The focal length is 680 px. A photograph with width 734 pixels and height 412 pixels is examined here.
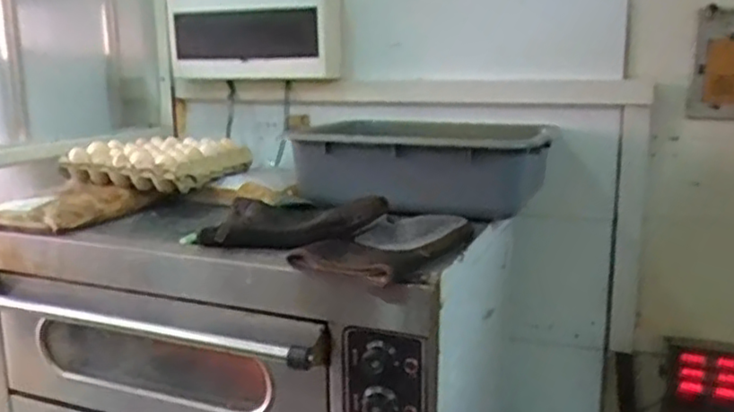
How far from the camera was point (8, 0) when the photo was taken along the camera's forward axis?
1457 mm

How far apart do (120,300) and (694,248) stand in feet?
3.78

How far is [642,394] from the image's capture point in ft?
4.93

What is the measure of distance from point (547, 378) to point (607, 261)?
0.33 metres

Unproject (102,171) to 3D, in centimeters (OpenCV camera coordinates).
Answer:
(-52.6, -6.8, 134.5)

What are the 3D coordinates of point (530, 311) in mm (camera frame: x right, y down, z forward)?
(381, 246, 1571)

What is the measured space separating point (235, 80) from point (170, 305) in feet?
2.49

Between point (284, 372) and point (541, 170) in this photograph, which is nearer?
point (284, 372)

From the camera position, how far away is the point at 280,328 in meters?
1.02

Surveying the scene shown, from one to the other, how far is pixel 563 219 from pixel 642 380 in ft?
1.33

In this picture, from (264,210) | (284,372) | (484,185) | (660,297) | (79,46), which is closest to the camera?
(284,372)

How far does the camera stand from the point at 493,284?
1.53 metres

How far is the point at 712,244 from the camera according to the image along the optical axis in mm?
1425

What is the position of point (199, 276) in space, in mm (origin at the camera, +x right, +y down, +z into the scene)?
(-264, 112, 1068)

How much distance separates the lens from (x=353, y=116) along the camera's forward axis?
1.71m

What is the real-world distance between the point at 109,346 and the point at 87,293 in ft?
0.32

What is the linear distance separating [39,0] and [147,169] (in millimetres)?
689

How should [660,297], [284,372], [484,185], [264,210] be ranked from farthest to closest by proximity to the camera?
[660,297] → [484,185] → [264,210] → [284,372]

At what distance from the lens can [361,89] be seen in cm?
165.6

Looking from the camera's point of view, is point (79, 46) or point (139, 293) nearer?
point (139, 293)

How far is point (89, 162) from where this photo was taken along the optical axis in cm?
135.4

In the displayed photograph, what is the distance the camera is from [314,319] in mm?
986

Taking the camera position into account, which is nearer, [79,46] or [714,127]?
[714,127]
